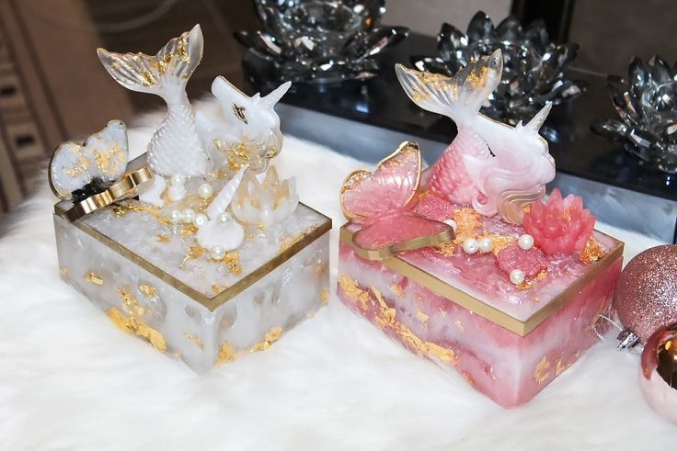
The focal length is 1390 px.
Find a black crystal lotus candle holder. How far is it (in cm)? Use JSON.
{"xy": [520, 64], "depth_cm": 104.4}
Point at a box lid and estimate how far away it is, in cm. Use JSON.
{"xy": [495, 284], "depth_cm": 83.3}
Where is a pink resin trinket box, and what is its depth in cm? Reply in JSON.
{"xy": [476, 246], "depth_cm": 85.5}
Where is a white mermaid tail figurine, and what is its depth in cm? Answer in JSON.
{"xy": [180, 117], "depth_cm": 89.0}
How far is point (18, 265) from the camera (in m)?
0.94
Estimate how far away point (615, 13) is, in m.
1.38
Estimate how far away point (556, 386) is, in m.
0.86
